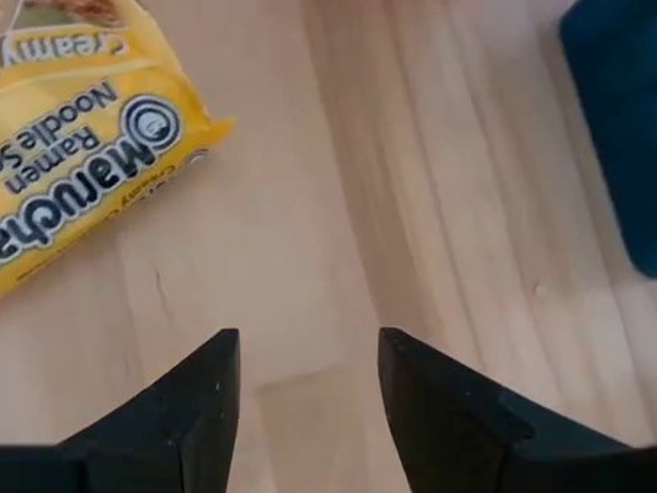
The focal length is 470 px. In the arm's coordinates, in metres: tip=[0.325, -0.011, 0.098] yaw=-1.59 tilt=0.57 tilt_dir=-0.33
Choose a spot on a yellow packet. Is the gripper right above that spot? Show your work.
Yellow packet: pixel (13, 130)
Where the gripper would land: (247, 348)
Error right in the picture ≈ -0.090 m
Error up in the picture ≈ 0.074 m
Picture right, in the arm's axes = (cos(yaw), sin(yaw)) = (cos(-1.59), sin(-1.59)) = (-0.019, -1.000)
Picture up, in the arm's axes = (-sin(yaw), cos(yaw)) = (1.000, -0.019)
Move = error right · picture right + error up · picture up = -0.090 · (-0.019, -1.000) + 0.074 · (1.000, -0.019) = (0.076, 0.089) m
New position = tip + move = (0.325, -0.011) + (0.076, 0.089) = (0.401, 0.078) m
Length of the move = √(0.076² + 0.089²) = 0.117 m
Lined up (within 0.02 m)? 0.117 ≥ 0.02, so no
